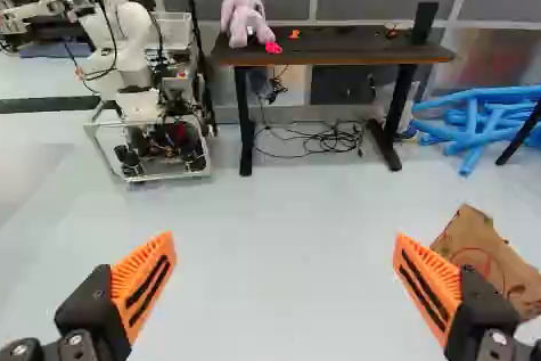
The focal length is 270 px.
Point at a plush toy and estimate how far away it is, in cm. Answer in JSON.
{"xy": [243, 8], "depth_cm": 119.7}
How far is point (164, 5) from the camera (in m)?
1.55
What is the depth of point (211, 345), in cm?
89.9
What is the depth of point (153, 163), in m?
1.53
